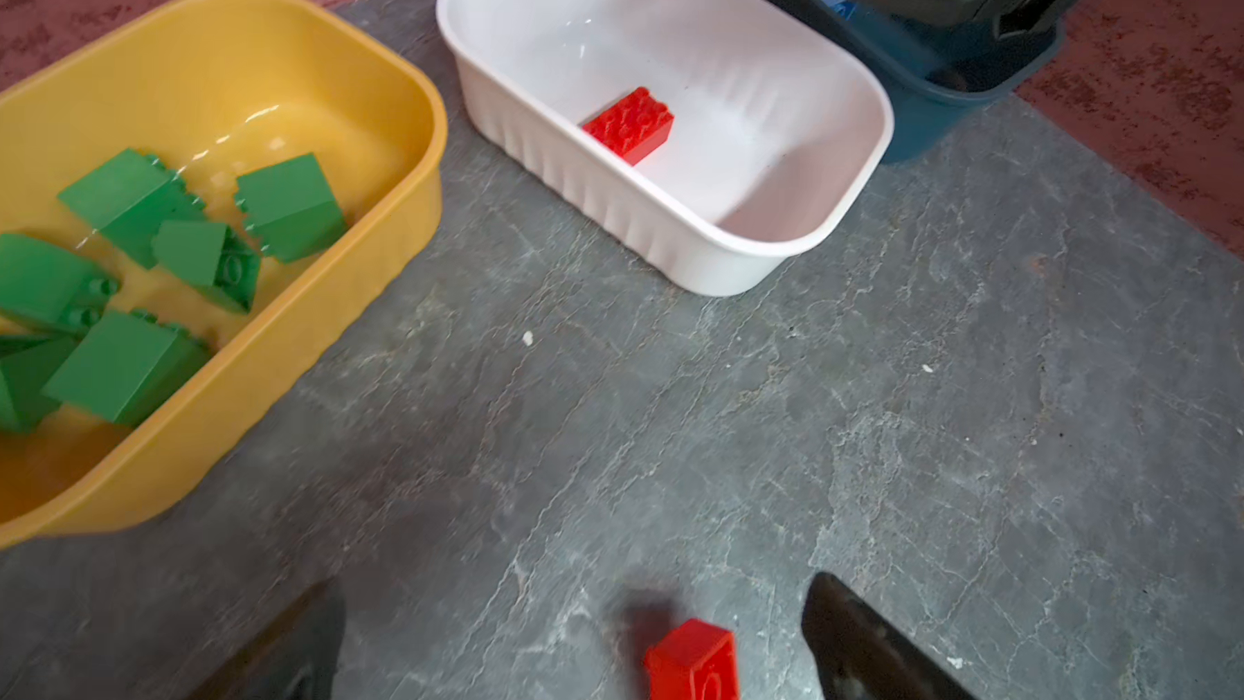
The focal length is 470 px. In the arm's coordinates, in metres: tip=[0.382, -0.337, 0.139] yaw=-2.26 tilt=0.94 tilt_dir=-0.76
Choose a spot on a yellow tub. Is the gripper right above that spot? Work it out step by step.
Yellow tub: pixel (240, 81)
Going straight down, the gripper lands at: (543, 597)
Error right in the image ≈ -0.180 m
Error up in the image ≈ 0.245 m
Image right, in the arm's axes = (cos(yaw), sin(yaw)) = (cos(-2.26), sin(-2.26)) = (-0.636, -0.772)
Image up, in the arm's axes = (-sin(yaw), cos(yaw)) = (0.772, -0.636)
Move = error right * image right + error up * image up = -0.180 * (-0.636, -0.772) + 0.245 * (0.772, -0.636) = (0.304, -0.017) m
New position = tip + move = (0.382, -0.337) + (0.304, -0.017) = (0.686, -0.354) m
Length of the move = sqrt(0.304^2 + (-0.017)^2) = 0.304 m
Lined up (within 0.02 m)? 0.304 >= 0.02, so no
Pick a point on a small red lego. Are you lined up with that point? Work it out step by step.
Small red lego: pixel (632, 127)
Going straight down, the gripper lands at: (543, 597)
Error right in the image ≈ 0.049 m
Error up in the image ≈ 0.244 m
Image right, in the arm's axes = (cos(yaw), sin(yaw)) = (cos(-2.26), sin(-2.26)) = (-0.636, -0.772)
Image up, in the arm's axes = (-sin(yaw), cos(yaw)) = (0.772, -0.636)
Move = error right * image right + error up * image up = 0.049 * (-0.636, -0.772) + 0.244 * (0.772, -0.636) = (0.157, -0.193) m
New position = tip + move = (0.382, -0.337) + (0.157, -0.193) = (0.539, -0.530) m
Length of the move = sqrt(0.157^2 + (-0.193)^2) = 0.249 m
Lined up (within 0.02 m)? 0.249 >= 0.02, so no
